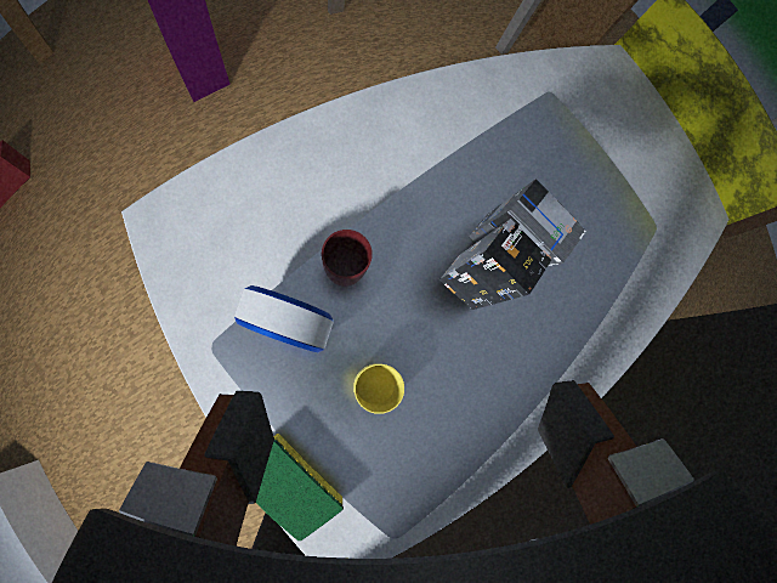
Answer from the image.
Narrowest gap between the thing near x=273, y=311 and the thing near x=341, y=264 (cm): 3.3
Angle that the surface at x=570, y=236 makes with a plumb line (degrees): 78
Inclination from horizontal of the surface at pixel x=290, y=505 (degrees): 0
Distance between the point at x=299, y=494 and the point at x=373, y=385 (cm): 13.4
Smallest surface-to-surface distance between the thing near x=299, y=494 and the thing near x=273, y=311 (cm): 9.5
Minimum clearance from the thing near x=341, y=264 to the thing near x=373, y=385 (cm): 7.9
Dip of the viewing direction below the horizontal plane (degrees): 77
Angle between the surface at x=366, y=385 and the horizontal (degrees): 0
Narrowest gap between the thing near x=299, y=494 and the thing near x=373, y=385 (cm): 8.5
